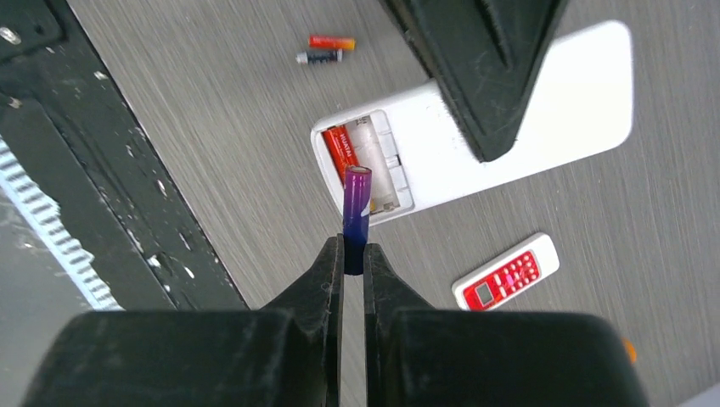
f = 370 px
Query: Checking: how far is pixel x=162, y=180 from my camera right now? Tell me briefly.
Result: 346 mm.
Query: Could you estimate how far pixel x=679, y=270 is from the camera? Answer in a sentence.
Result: It's roughly 512 mm from the lens.
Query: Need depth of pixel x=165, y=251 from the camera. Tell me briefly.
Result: Estimated at 362 mm.
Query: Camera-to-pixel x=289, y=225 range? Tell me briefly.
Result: Close to 382 mm.
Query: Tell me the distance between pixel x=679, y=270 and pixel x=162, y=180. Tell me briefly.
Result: Best guess: 668 mm.
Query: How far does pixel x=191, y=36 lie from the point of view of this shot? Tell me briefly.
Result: Maybe 323 mm.
